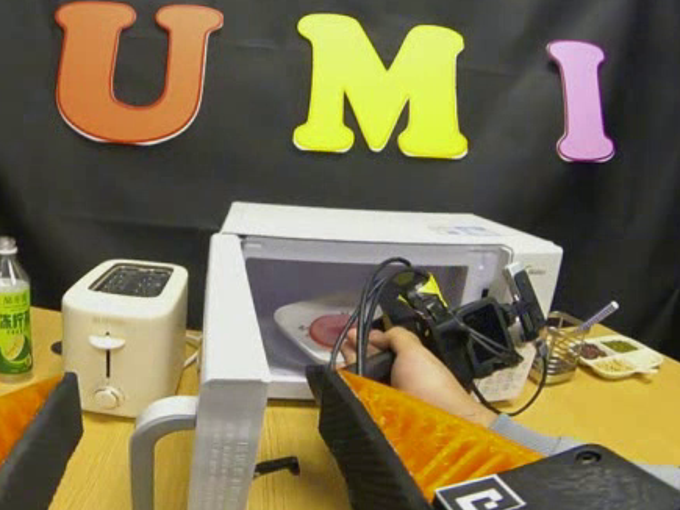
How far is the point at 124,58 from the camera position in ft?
2.47

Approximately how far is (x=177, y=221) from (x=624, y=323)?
3.594 feet

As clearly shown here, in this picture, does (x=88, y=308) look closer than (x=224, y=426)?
No

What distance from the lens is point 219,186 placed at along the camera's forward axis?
84.1cm

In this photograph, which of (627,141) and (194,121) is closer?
(194,121)

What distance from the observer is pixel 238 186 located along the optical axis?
0.85 meters

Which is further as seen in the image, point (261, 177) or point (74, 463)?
point (261, 177)

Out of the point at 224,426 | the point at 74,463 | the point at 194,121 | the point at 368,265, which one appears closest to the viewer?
the point at 224,426

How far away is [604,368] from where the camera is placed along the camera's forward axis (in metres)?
0.70

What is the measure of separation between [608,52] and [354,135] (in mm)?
667

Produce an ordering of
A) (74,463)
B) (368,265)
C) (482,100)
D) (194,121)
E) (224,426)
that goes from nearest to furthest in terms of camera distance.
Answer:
1. (224,426)
2. (74,463)
3. (368,265)
4. (194,121)
5. (482,100)

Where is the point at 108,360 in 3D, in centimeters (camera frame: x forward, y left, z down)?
(45.3, 22.1, 12.9)

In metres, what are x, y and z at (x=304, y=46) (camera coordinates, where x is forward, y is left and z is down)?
(0.833, 0.053, -0.426)

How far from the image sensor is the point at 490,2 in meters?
0.90

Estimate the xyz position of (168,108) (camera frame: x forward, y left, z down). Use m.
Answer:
(0.791, 0.294, -0.285)

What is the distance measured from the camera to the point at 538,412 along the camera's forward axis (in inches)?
23.53

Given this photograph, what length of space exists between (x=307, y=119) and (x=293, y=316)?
0.46 metres

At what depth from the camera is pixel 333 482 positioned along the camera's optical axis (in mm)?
436

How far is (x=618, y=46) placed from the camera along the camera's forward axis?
95.3cm

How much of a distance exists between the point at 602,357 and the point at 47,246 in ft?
3.23

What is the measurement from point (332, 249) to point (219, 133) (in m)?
0.42

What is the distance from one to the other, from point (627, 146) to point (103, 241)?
1.14 m

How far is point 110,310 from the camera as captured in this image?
17.56 inches
